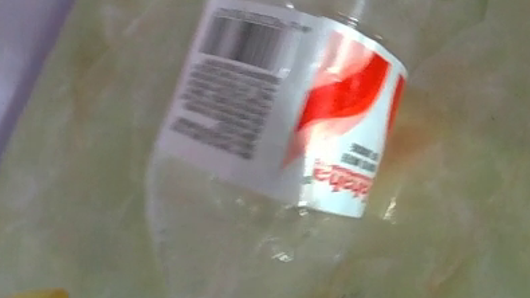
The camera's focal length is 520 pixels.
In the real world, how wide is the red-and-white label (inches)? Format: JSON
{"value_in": 2.5}

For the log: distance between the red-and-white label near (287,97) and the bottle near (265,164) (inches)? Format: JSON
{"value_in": 0.7}

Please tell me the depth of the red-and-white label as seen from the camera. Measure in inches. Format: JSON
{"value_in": 5.3}

